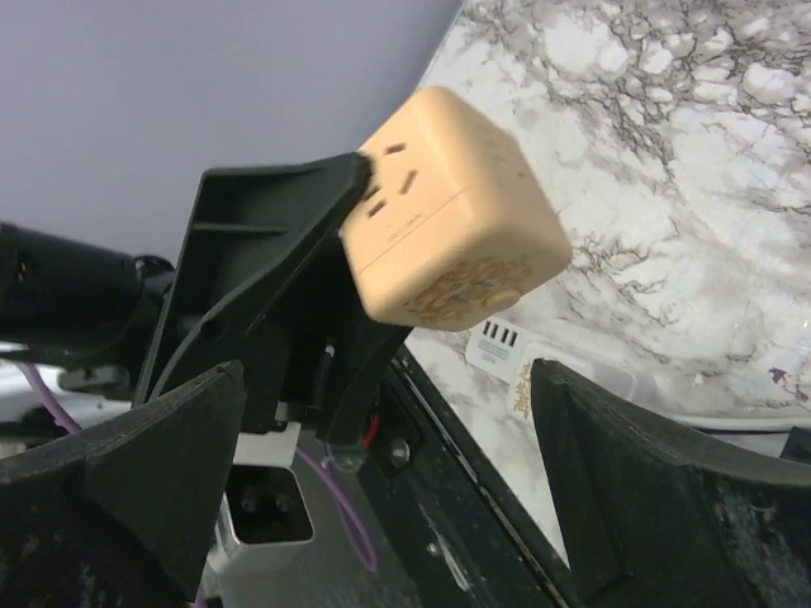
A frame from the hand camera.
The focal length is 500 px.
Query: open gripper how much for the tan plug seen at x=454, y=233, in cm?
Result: Approx. 6.8 cm
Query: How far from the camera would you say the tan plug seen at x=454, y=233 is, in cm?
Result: Approx. 13.5 cm
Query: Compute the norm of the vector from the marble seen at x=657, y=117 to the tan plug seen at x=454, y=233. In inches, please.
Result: Approx. 13.9 in
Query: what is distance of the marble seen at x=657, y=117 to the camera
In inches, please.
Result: Approx. 15.8 in
